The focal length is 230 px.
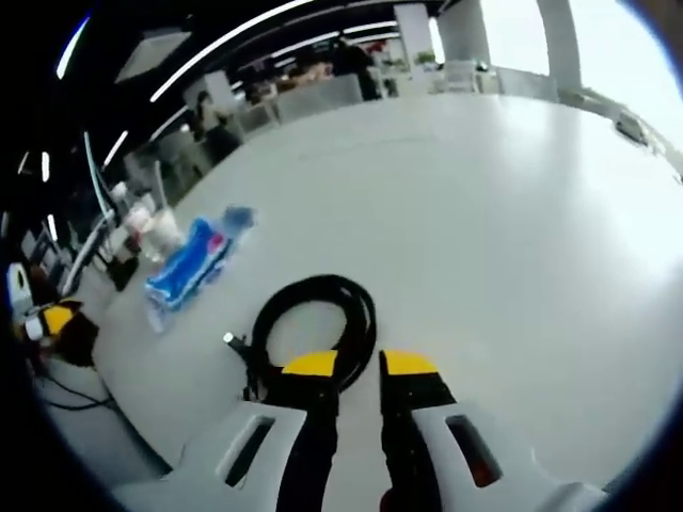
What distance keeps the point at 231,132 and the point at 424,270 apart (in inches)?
142.51

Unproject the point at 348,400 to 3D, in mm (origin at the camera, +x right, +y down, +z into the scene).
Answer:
(-2, 96, 122)

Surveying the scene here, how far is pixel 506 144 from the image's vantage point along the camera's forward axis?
0.310m

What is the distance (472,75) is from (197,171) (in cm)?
457.8

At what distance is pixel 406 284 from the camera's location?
0.175 meters

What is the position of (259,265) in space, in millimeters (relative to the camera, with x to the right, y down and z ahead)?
(-102, 16, 238)

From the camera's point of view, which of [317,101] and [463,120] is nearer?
[463,120]

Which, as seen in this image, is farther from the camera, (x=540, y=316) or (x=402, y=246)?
(x=402, y=246)

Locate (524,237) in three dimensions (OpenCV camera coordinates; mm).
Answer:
(167, -13, 171)

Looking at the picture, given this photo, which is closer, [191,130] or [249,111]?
[249,111]

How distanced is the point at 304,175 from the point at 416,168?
193mm

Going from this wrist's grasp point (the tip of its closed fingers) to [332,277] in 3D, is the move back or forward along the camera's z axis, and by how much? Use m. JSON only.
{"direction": "forward", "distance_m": 0.059}

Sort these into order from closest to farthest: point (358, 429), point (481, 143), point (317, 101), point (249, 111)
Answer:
1. point (358, 429)
2. point (481, 143)
3. point (317, 101)
4. point (249, 111)

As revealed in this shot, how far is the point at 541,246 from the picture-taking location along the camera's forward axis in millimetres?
157

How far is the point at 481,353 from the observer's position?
0.120 metres

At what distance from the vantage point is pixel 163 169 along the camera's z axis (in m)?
2.812

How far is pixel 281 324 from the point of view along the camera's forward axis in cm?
17.6

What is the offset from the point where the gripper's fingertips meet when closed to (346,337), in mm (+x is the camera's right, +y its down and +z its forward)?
(-15, 4, 20)

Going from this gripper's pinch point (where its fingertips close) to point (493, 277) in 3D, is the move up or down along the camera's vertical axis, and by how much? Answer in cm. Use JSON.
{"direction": "up", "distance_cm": 3.3}

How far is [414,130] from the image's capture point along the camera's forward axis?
426 millimetres

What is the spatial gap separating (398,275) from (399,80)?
317.0 centimetres

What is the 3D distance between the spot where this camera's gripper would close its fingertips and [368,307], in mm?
34

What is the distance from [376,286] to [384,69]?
332.2 centimetres

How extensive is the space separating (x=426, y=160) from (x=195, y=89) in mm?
4187

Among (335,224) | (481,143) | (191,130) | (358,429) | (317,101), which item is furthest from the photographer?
(191,130)

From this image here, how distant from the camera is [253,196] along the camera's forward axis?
1.241 ft

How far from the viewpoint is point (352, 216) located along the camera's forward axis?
256mm
